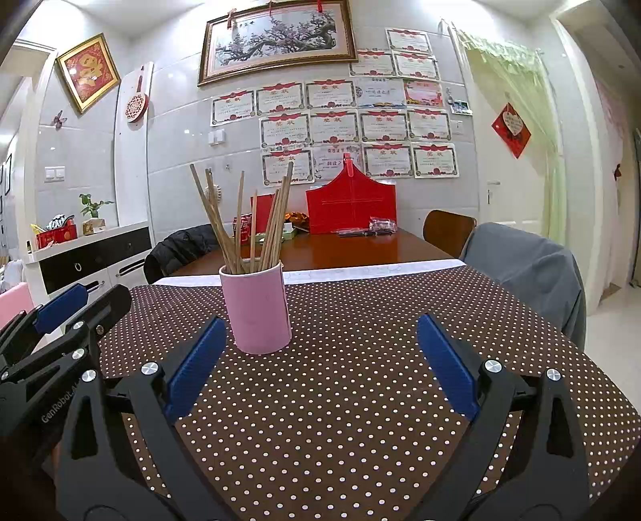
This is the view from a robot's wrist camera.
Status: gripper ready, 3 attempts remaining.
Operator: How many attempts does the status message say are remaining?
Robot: 3 attempts
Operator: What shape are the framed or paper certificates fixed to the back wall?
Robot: Rectangular
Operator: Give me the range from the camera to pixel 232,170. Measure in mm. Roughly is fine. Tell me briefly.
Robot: About 1282 millimeters from the camera.
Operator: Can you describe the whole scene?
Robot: A dining table with a brown and white polka-dot cloth holds a pink cup full of wooden sticks, with a red bag and other items further back. Rows of certificates and a large framed picture hang on the tiled wall behind, with a sideboard on the left and a doorway with a pale green curtain on the right. A black gripper with blue pads reaches in from the bottom of the view.
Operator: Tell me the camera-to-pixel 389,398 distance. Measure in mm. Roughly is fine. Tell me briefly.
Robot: I'd estimate 199 millimeters.
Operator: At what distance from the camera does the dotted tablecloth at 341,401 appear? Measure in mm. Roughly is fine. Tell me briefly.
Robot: Roughly 204 millimeters from the viewpoint.
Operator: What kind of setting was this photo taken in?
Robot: A room inside a home
